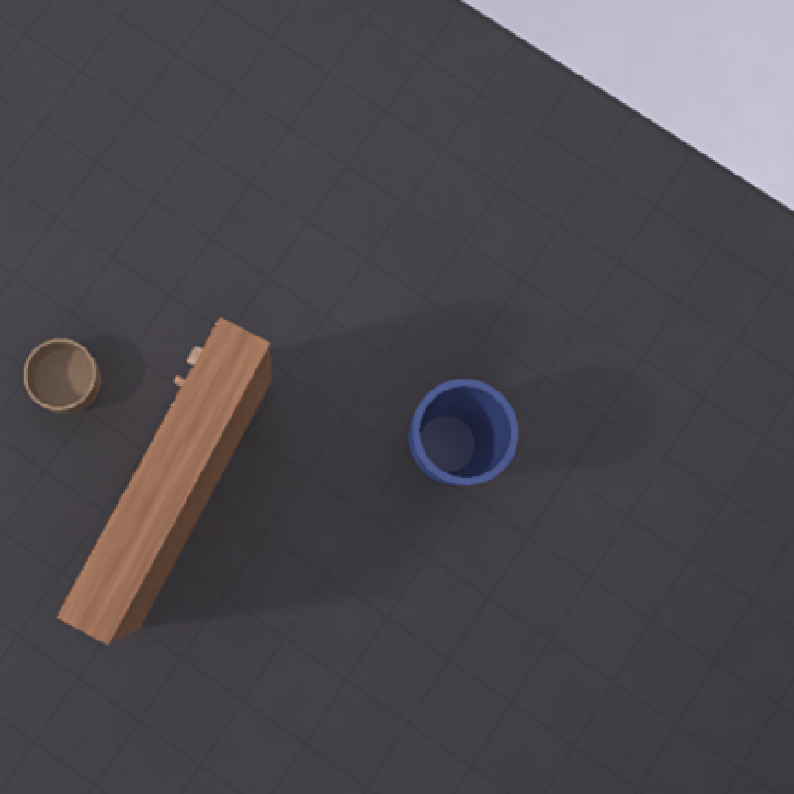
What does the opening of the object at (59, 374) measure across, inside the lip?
3.8 cm

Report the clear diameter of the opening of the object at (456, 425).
4.9 cm

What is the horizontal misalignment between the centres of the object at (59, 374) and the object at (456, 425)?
22.8 cm

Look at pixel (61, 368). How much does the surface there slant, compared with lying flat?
0°

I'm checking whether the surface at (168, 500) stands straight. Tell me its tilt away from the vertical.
90°

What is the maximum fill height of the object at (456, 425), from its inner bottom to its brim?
7.0 cm

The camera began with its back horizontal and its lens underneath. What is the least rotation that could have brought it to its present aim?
10°

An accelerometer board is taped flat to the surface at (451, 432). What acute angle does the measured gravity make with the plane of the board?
90°

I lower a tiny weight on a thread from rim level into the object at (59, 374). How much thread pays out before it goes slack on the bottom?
2.1 cm

